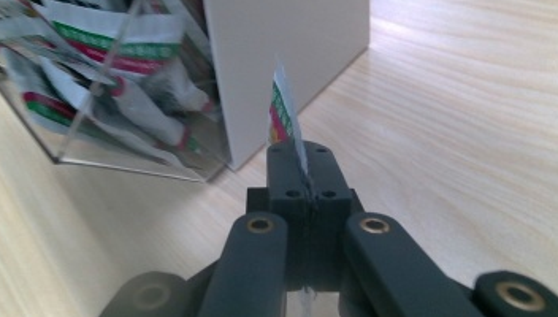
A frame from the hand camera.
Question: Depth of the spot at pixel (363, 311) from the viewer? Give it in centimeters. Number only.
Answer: 7.0

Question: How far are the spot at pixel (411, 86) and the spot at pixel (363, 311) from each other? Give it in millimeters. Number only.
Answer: 165

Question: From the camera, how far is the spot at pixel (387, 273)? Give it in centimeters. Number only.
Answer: 5.9

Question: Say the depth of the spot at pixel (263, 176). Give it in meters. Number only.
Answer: 0.189

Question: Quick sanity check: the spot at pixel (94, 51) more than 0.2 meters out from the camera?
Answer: no

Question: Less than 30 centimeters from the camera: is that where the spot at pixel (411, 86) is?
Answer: yes

